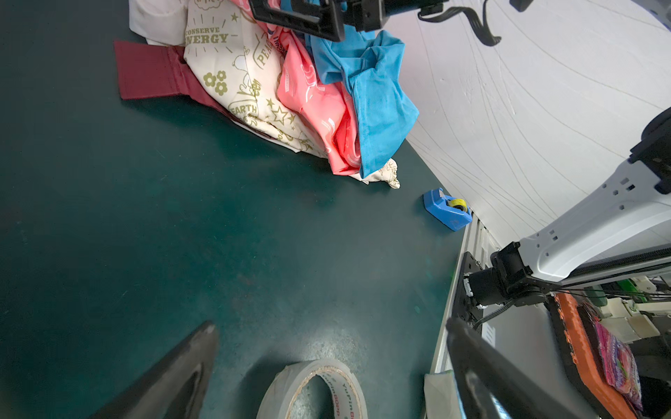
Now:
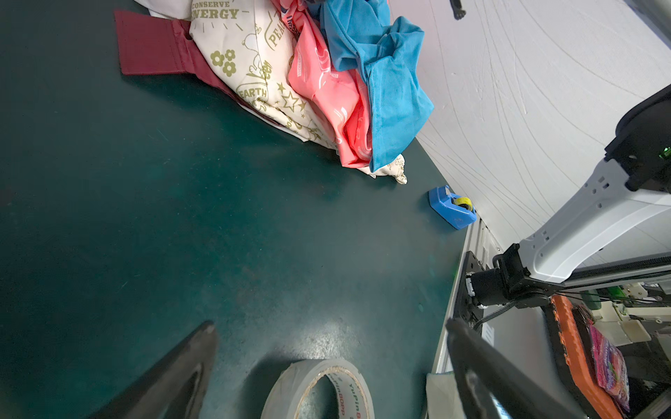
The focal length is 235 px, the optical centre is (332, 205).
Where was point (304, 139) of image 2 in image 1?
[296, 150]
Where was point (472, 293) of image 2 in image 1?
[470, 294]
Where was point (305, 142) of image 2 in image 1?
[297, 153]
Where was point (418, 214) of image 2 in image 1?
[413, 217]
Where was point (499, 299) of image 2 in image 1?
[498, 298]
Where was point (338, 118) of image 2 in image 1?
[326, 129]
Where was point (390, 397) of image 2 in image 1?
[387, 398]
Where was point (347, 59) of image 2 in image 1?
[333, 73]
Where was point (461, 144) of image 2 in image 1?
[454, 147]
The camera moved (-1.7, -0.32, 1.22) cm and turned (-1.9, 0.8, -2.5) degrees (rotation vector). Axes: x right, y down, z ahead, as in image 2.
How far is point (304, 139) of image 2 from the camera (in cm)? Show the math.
Same point in image 1: (296, 150)
Lens distortion: small
With the camera's turn undone = (296, 150) rotated by (1.9, -0.8, 2.5) degrees = (295, 140)
Disparity in x = 295 - 304 = -9 px, too small to triangulate
Depth ~ 37.6 cm
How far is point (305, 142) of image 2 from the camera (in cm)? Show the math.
Same point in image 1: (297, 153)
Lens distortion: small
With the camera's turn undone = (297, 153) rotated by (1.9, -0.8, 2.5) degrees = (296, 143)
Disparity in x = 296 - 305 = -9 px, too small to triangulate
Depth ~ 38.4 cm
